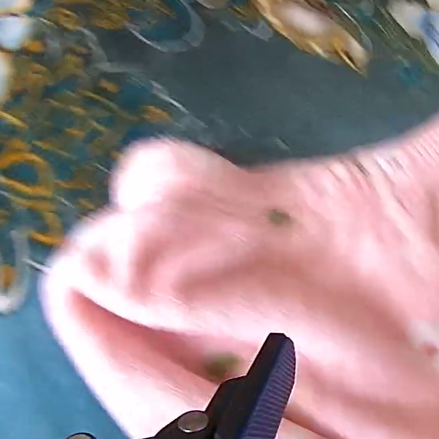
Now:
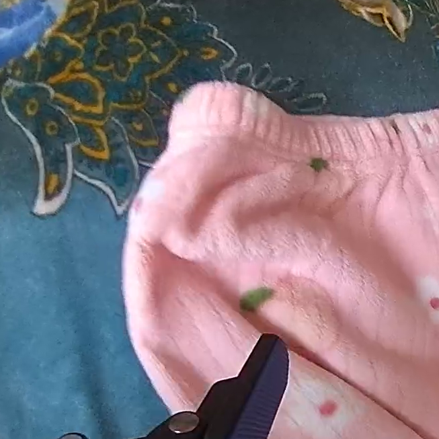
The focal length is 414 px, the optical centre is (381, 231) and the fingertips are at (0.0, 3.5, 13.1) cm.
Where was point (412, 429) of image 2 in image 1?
out of view
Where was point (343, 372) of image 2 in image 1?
[333, 433]
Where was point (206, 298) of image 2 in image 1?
[170, 376]
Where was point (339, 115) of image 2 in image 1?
[297, 160]
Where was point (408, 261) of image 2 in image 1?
[393, 308]
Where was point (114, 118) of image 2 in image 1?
[63, 199]
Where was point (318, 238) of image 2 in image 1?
[287, 298]
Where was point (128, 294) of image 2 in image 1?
[99, 386]
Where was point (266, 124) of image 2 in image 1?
[216, 184]
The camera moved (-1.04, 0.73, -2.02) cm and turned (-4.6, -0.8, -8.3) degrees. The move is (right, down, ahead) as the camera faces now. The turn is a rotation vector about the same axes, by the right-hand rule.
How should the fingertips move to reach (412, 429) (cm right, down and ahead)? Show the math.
Same point in image 1: out of view, so can't triangulate
Depth ≈ 20.7 cm
Right of the camera ≈ 1.7 cm
Down from the camera ≈ 10.8 cm
Offset = (right, down, depth) - fingertips = (1.7, 10.8, 20.7) - (0.0, 3.5, 13.1) = (1.7, 7.3, 7.6) cm
If I closed now, would that point be between the fingertips? no
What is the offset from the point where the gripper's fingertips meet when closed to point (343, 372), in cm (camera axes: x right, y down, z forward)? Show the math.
Same point in image 1: (333, 433)
Lens distortion: too large to triangulate
Depth ≈ 19.4 cm
Right of the camera ≈ -1.9 cm
Down from the camera ≈ 6.9 cm
Offset = (right, down, depth) - fingertips = (-1.9, 6.9, 19.4) - (0.0, 3.5, 13.1) = (-1.9, 3.4, 6.3) cm
If I closed now, would that point be between the fingertips? no
